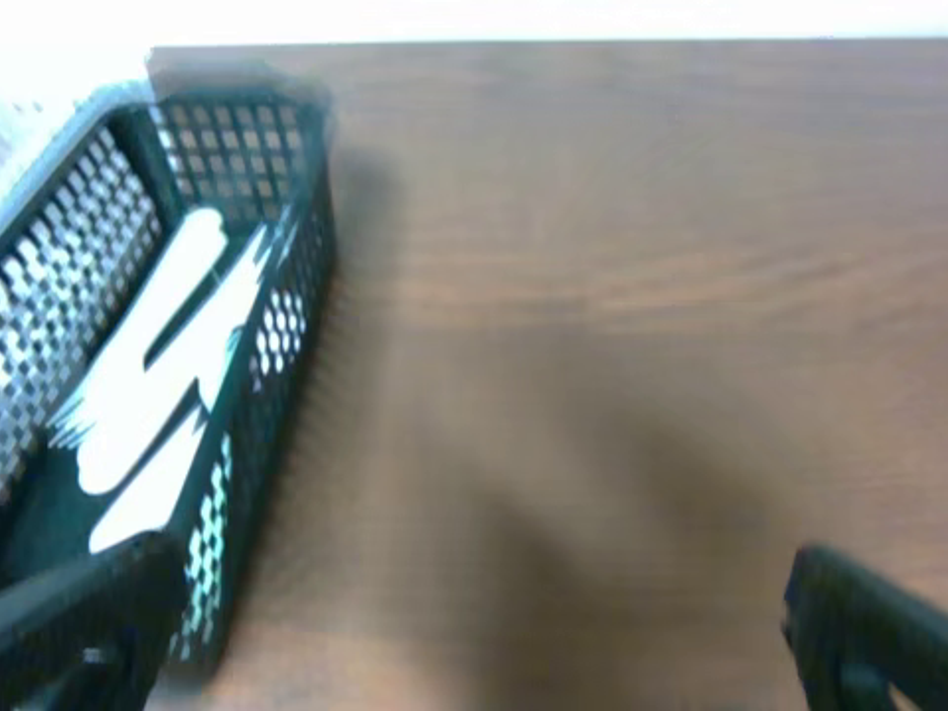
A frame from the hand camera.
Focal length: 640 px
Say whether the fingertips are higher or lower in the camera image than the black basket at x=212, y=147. Lower.
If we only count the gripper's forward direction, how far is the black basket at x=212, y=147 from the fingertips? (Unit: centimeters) Around 29.4 cm.
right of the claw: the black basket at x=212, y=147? No.
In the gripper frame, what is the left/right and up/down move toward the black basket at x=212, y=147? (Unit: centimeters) Left by 15.0 cm, up by 2.8 cm.
